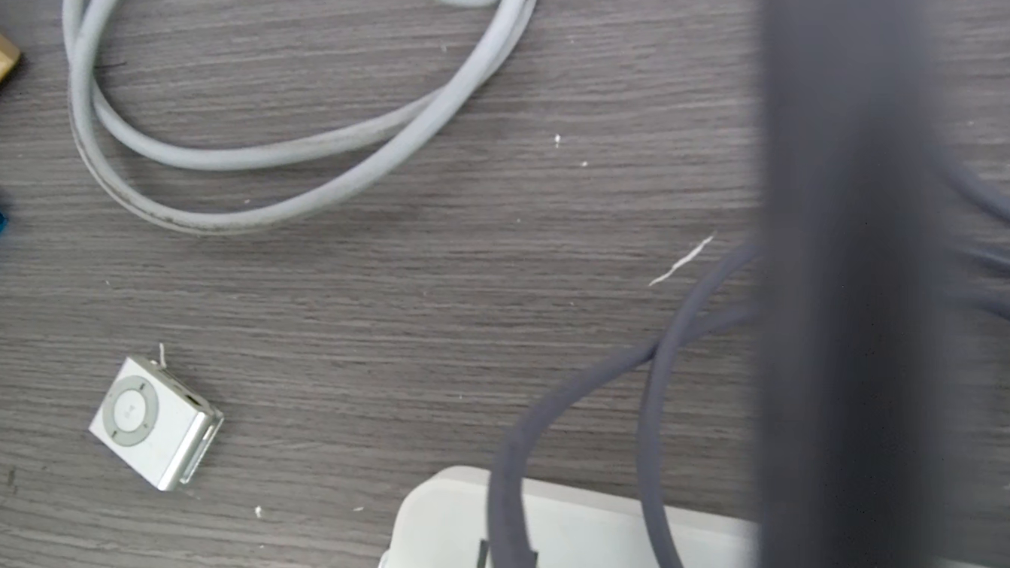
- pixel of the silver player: (151, 422)
